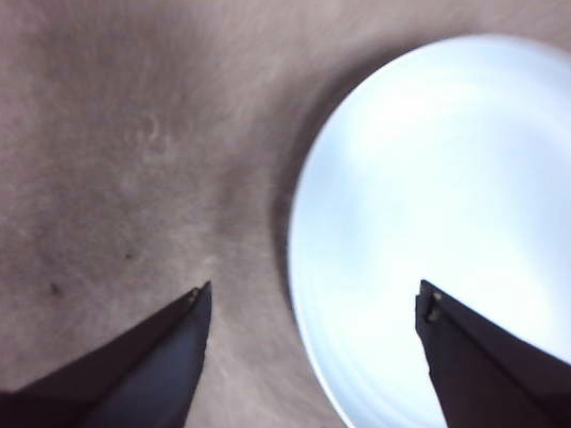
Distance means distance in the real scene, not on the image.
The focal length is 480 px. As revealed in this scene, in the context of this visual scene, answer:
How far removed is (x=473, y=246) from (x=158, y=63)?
0.17m

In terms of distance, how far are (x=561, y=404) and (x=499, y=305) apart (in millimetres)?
168

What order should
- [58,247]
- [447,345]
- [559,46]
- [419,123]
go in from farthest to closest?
[559,46]
[419,123]
[58,247]
[447,345]

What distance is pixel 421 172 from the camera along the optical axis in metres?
0.23

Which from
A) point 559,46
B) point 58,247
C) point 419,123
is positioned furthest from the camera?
point 559,46

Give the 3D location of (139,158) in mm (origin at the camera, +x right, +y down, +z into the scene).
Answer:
(-61, -23, 207)

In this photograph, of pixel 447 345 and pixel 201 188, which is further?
pixel 201 188

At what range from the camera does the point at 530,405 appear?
0.252 ft

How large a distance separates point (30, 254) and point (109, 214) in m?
0.03

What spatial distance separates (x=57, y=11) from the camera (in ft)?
0.68

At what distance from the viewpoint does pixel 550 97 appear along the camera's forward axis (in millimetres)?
232

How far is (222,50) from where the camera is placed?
0.22 metres

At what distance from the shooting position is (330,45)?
230 mm

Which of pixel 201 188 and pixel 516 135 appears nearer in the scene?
pixel 201 188

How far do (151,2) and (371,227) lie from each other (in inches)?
5.54

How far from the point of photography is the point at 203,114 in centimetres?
21.5

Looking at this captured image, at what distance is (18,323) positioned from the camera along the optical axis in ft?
0.63

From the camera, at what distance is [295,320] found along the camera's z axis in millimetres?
212

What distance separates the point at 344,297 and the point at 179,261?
0.236 ft

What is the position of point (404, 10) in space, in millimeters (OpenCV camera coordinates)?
(61, -104, 241)

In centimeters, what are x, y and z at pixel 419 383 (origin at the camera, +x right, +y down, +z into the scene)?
(6.0, 7.5, 21.4)

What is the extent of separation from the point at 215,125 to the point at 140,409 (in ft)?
0.47

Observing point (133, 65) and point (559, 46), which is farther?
point (559, 46)
